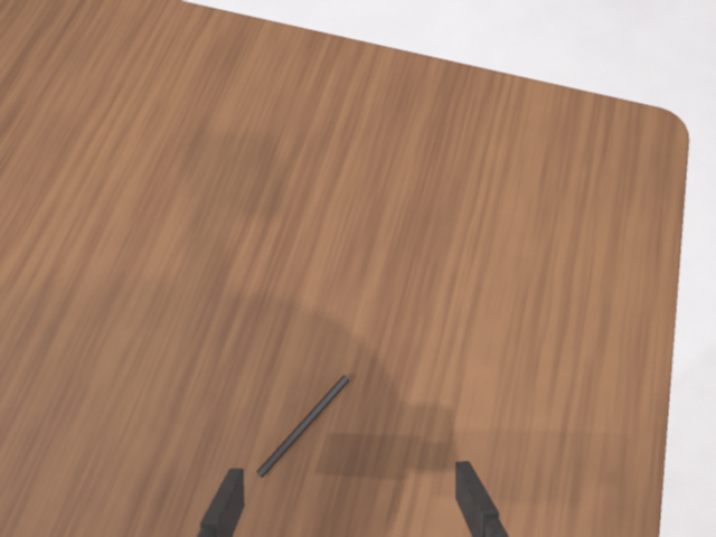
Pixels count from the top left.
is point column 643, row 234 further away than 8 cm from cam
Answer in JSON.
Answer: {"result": true}
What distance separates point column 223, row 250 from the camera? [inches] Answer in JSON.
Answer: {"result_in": 7.0}
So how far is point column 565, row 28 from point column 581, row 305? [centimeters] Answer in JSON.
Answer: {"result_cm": 14.9}
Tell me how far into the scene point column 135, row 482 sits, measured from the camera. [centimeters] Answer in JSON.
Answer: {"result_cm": 15.2}
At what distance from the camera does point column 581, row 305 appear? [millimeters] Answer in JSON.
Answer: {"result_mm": 168}
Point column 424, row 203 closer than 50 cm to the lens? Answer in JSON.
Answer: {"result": true}
